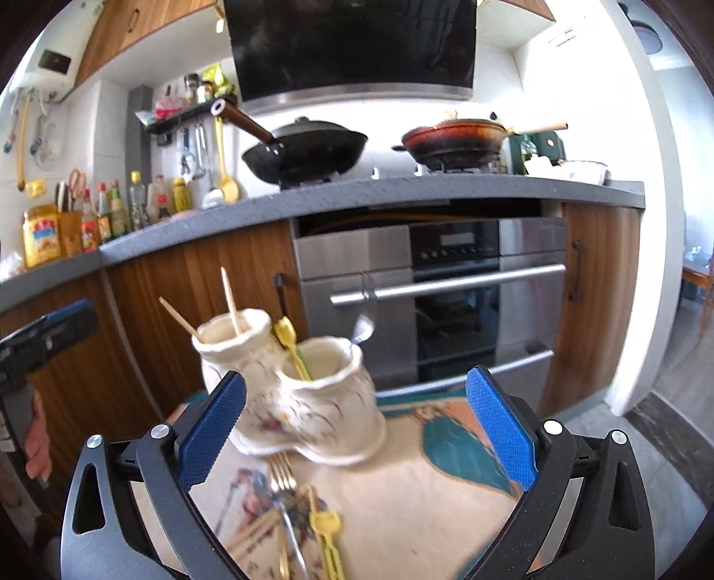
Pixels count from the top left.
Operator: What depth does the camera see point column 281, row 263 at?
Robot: 46.9cm
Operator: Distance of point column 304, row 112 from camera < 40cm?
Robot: nope
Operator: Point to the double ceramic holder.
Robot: column 308, row 402
